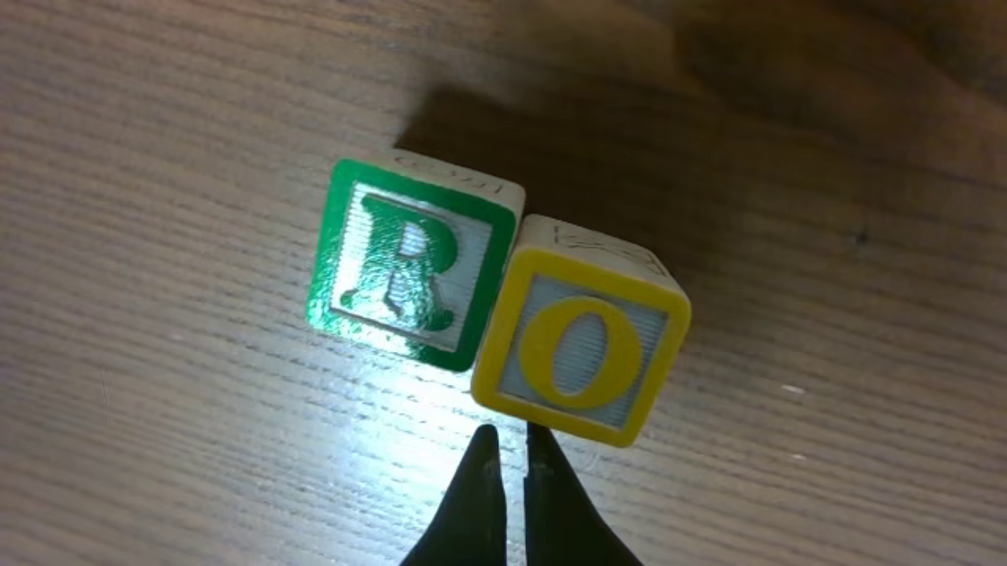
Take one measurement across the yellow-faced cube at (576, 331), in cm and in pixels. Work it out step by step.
Real size: about 2.9 cm
Opposite edges: (495, 304), (670, 362)
Apparent size = sqrt((670 - 495)^2 + (362 - 304)^2) = 184 px
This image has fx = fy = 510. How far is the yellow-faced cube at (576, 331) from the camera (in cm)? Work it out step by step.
Distance from the camera = focal length * real size / apparent size = 510 * 2.9 / 184 = 8.0 cm
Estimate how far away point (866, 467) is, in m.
0.117
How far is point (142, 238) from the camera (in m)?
0.118
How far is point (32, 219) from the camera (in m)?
0.119
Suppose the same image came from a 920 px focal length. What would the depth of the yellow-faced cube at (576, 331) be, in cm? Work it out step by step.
Distance from the camera = focal length * real size / apparent size = 920 * 2.9 / 184 = 14.5 cm
